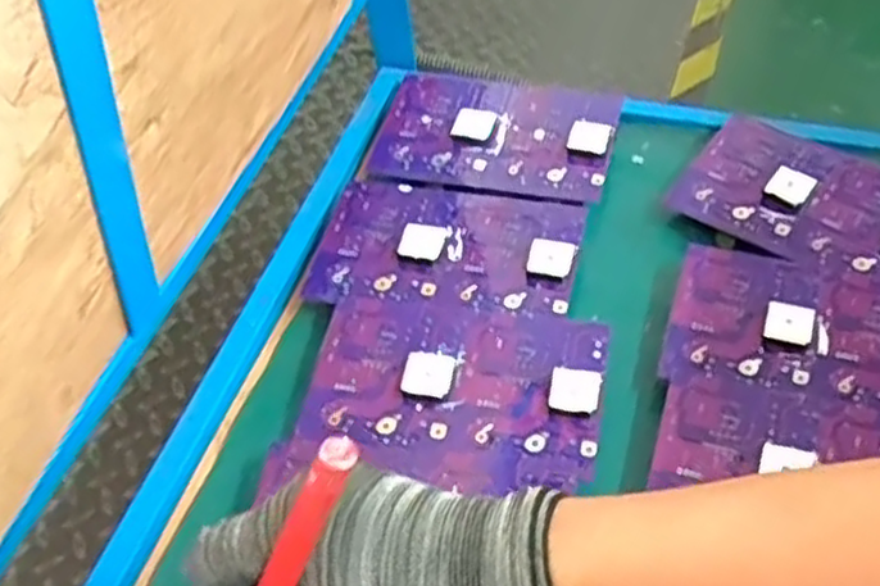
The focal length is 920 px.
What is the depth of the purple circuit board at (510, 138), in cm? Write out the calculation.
Opposite edges: (382, 122), (609, 151)
Real size ≈ 19.8 cm
Size in the image = √((609 - 382)² + (151 - 122)²) = 229 px
Distance = focal length × real size / size in the image = 920 × 19.8 / 229 = 79.5 cm
